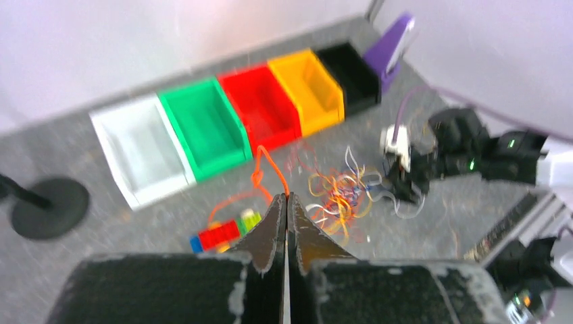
nearest to cam (point (x=238, y=87)|point (x=482, y=65)): point (x=238, y=87)
point (x=189, y=129) z distance from camera: 0.628 meters
depth at point (x=1, y=127): 0.549 meters
point (x=438, y=107) distance to camera: 0.818 meters
